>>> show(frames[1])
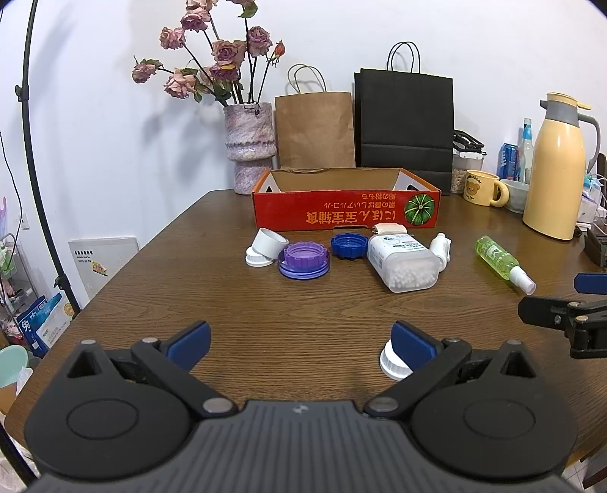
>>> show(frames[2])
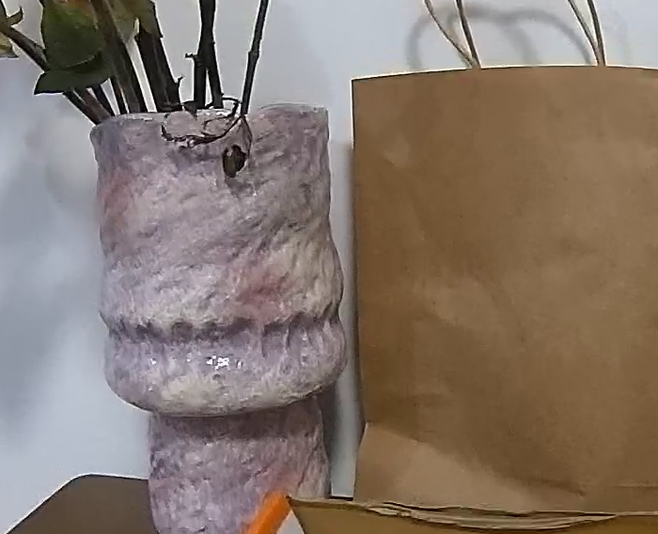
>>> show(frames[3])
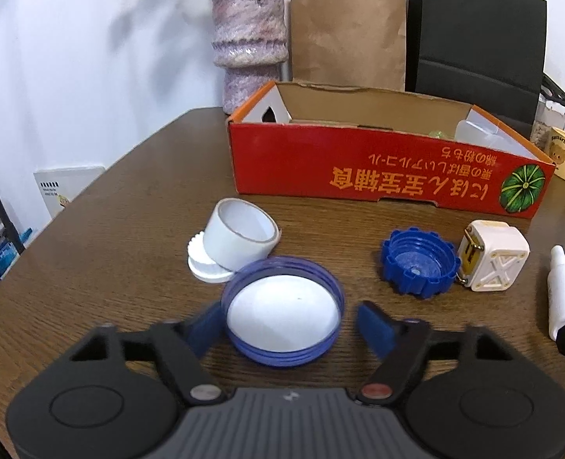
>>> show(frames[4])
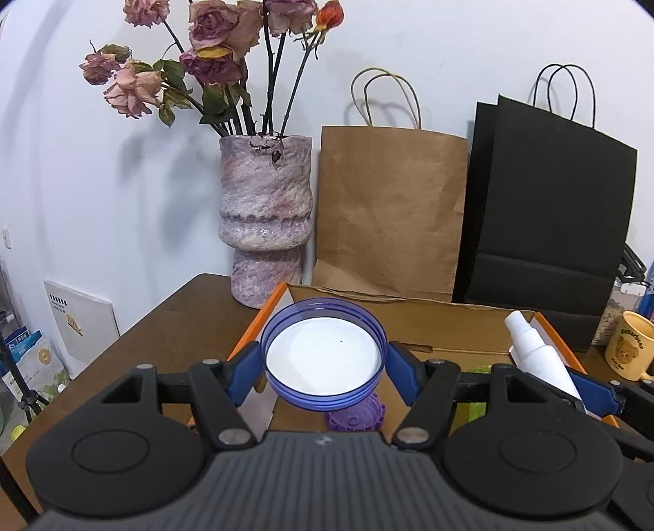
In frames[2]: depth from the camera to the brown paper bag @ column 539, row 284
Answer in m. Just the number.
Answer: 0.339
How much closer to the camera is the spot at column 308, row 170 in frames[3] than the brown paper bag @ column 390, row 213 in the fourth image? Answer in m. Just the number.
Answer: 0.144
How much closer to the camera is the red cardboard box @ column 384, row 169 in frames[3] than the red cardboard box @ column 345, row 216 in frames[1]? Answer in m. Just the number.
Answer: 0.235
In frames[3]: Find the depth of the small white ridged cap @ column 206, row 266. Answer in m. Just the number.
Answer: 0.176
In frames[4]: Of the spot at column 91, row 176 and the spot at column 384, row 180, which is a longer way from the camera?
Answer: spot at column 91, row 176
